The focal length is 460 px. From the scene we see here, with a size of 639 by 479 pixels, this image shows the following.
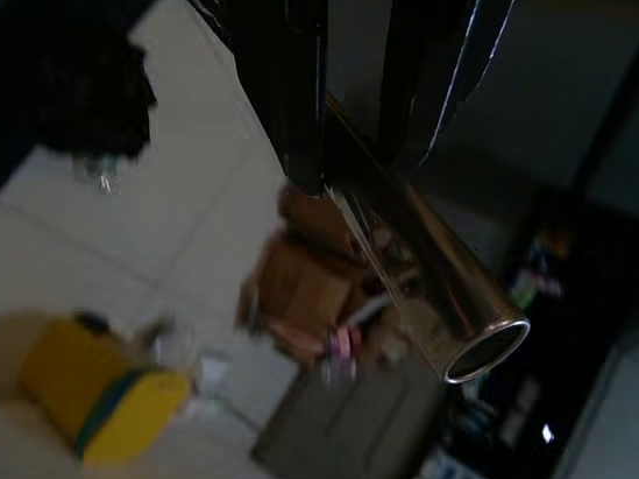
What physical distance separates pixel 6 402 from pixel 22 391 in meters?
0.07

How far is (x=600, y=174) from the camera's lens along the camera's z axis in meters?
0.93

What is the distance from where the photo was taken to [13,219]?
78.1 centimetres

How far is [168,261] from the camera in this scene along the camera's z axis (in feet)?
3.75

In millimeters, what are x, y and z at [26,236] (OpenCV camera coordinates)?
(-524, -6, 807)

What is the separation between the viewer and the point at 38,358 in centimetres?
89.8

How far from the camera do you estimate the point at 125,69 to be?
2.425 feet

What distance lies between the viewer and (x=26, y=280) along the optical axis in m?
0.84

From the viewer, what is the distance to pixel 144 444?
93.6 cm

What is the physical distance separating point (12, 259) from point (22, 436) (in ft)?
1.01

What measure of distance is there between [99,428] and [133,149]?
0.50 metres

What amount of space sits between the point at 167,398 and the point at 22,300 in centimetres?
33.2

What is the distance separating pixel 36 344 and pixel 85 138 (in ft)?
1.49

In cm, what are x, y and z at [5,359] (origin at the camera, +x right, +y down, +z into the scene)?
(-60.5, 23.1, 86.8)

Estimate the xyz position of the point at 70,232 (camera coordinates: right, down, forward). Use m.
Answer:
(-0.479, -0.013, 0.874)

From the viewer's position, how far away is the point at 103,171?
864mm

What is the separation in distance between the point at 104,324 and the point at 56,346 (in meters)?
0.12

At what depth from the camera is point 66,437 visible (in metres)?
0.84
